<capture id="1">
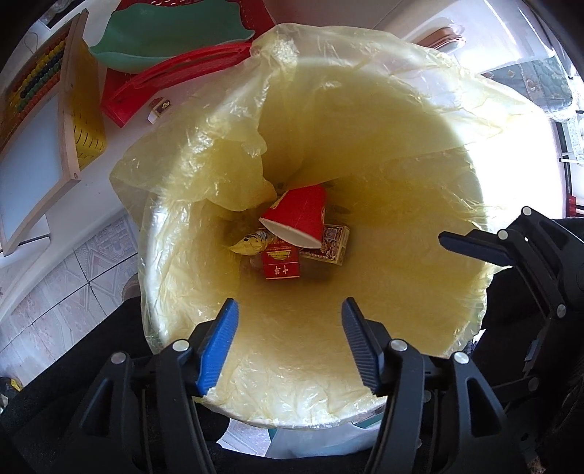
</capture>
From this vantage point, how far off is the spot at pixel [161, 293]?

Approx. 9.0 cm

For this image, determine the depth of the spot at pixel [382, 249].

Approx. 26.2 cm

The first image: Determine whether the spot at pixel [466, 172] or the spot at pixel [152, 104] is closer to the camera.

The spot at pixel [466, 172]

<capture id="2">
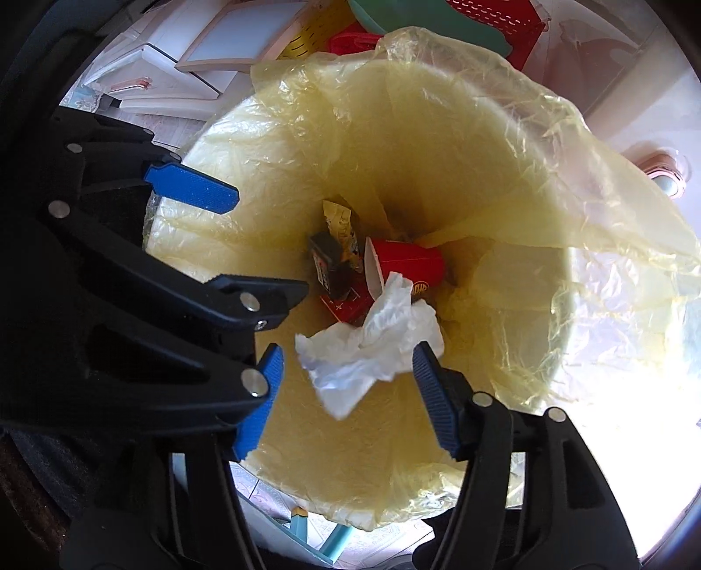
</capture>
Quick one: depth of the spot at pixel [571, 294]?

Approx. 7.8 cm

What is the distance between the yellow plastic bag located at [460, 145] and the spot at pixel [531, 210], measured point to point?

Approx. 4.6 cm

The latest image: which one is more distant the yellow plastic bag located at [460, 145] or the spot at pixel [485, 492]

The yellow plastic bag located at [460, 145]

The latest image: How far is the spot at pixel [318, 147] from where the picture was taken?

Approx. 15.9 cm

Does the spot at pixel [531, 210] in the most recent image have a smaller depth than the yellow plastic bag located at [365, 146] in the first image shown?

Yes

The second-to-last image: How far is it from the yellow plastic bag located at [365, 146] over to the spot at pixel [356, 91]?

Approx. 5.6 cm

